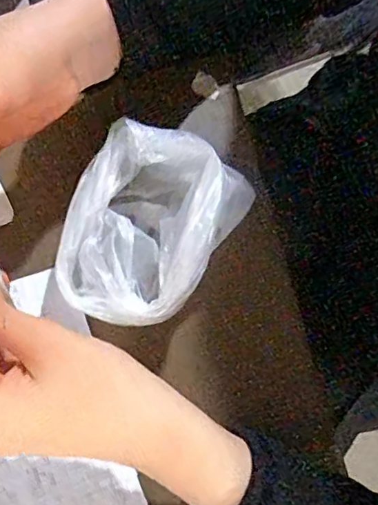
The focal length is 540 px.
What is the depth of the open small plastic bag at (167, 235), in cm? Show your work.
Edge pixels: (198, 135), (88, 316)
Physical size ≈ 12.8 cm
Apparent size = √((198 − 88)² + (316 − 135)²) = 212 px
Depth = focal length × physical size / apparent size = 540 × 12.8 / 212 = 32.6 cm
